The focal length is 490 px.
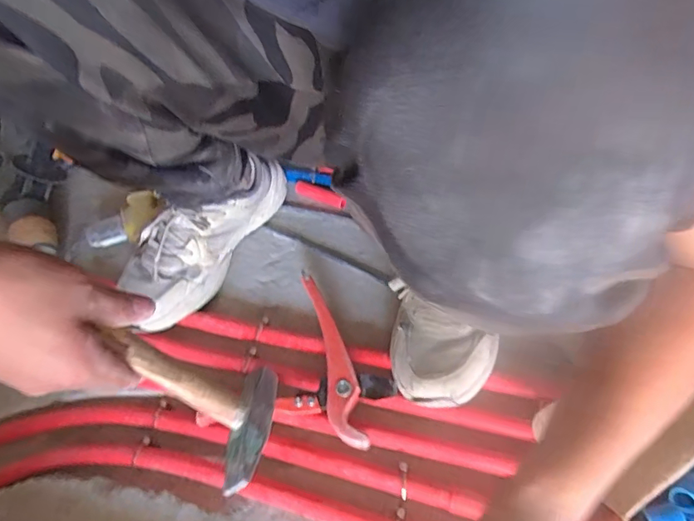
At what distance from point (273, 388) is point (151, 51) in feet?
0.86

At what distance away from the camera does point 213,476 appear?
49.5 cm

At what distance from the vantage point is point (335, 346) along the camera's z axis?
0.53 m

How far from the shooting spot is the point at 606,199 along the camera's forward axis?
0.425ft

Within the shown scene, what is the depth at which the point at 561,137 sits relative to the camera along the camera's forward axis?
0.410 feet

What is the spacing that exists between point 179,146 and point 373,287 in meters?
0.30

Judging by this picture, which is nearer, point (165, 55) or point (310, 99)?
point (165, 55)

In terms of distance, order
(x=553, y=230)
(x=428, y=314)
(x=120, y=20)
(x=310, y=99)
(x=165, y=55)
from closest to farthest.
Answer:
(x=553, y=230) → (x=120, y=20) → (x=165, y=55) → (x=310, y=99) → (x=428, y=314)

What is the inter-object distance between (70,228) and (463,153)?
75.4cm

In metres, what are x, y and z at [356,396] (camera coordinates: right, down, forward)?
(0.011, 0.139, 0.498)

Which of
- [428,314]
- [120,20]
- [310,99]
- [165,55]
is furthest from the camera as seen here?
[428,314]

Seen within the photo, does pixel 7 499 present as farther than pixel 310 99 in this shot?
Yes

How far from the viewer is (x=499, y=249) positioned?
140 millimetres

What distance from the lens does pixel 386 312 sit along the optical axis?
58.8 centimetres

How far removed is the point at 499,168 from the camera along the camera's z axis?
0.13 meters

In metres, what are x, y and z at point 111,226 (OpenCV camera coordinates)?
(-0.329, -0.048, 0.702)

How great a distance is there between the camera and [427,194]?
14.4 cm

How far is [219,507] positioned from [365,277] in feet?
1.00

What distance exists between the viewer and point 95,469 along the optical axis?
523 millimetres

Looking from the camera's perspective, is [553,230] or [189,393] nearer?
[553,230]

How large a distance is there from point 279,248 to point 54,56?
0.42m

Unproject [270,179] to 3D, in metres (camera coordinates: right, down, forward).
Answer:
(-0.103, -0.111, 0.674)

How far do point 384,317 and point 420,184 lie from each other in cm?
44.8
